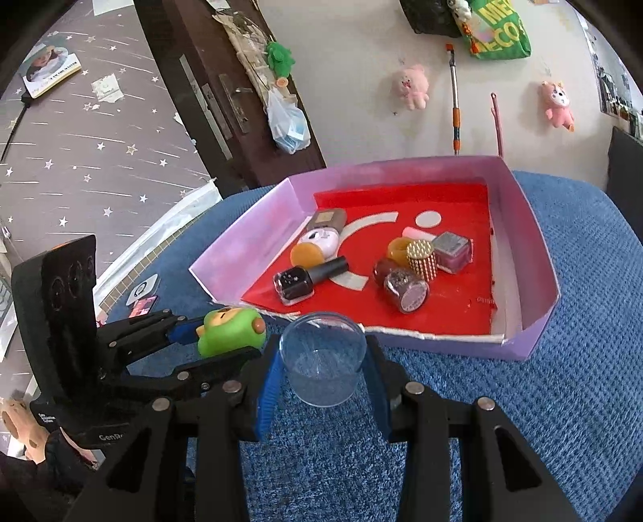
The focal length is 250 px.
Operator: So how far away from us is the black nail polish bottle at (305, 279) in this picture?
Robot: Roughly 239 millimeters
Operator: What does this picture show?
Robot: A black gripper is by a clear cup in front of a purple box with a red lining that holds nail polish and other small items, all on a blue textured surface in a room.
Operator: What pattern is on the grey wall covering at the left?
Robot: It has small white stars and thin pale lines.
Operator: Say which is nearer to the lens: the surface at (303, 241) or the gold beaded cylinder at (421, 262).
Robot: The gold beaded cylinder at (421, 262)
